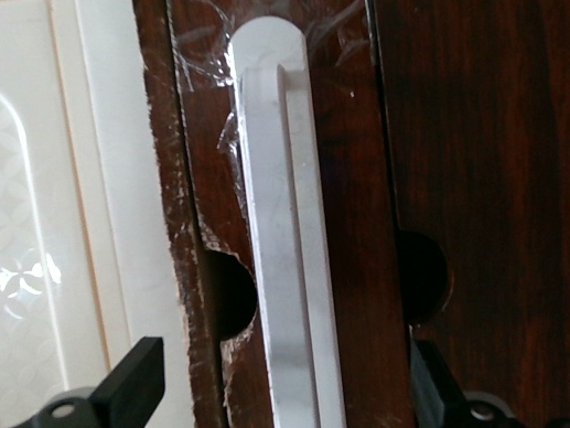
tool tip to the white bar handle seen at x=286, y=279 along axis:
0.6 centimeters
